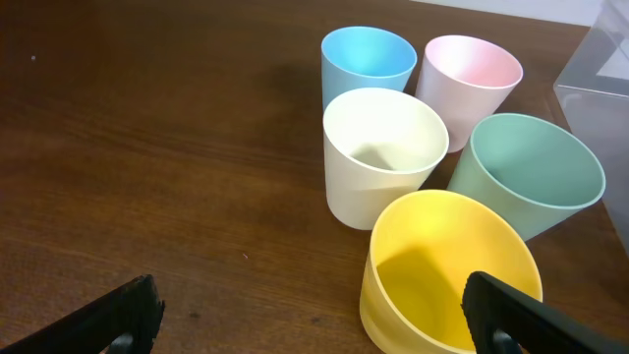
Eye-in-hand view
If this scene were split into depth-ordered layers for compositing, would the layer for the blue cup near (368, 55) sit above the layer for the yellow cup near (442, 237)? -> no
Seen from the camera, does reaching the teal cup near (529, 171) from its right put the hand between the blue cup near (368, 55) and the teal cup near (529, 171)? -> no
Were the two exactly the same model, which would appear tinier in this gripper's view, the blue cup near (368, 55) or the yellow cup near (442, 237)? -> the blue cup
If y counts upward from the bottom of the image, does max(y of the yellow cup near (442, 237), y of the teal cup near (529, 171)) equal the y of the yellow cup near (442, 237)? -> no
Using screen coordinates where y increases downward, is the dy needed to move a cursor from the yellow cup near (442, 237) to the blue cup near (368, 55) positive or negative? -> negative
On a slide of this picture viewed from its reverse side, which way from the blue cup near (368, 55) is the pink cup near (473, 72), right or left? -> left
